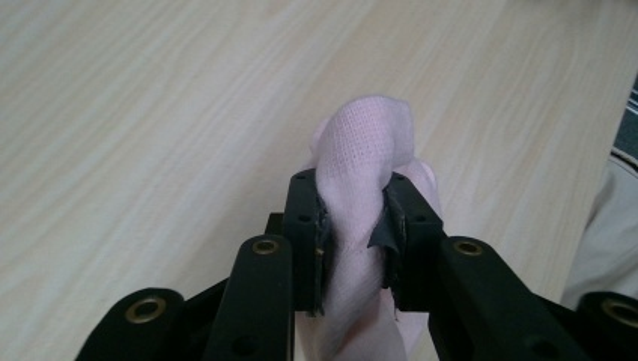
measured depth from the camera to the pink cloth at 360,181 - 8.8 cm
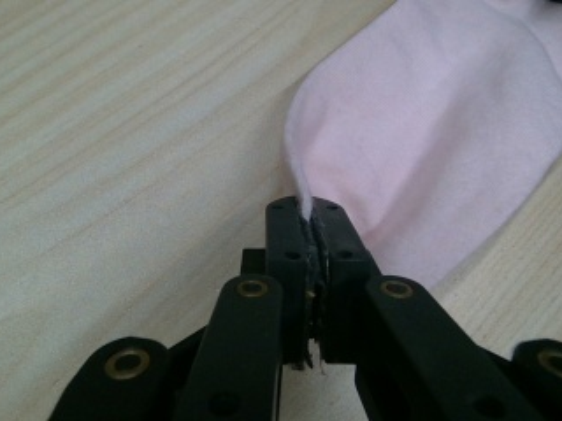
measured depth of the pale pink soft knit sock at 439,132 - 11.6 cm
